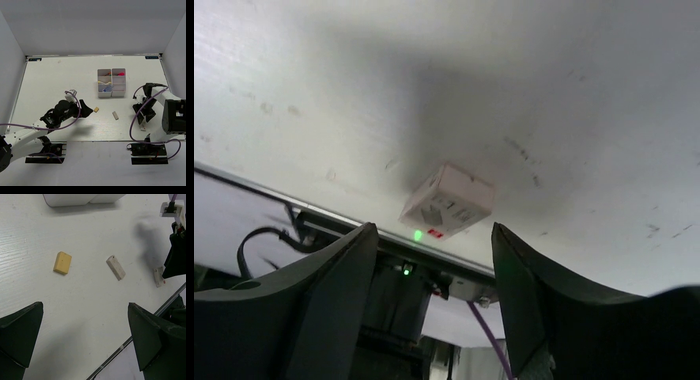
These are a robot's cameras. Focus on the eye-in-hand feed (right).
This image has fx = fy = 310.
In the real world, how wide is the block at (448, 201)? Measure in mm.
40 mm
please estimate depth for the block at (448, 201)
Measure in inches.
5.8 in
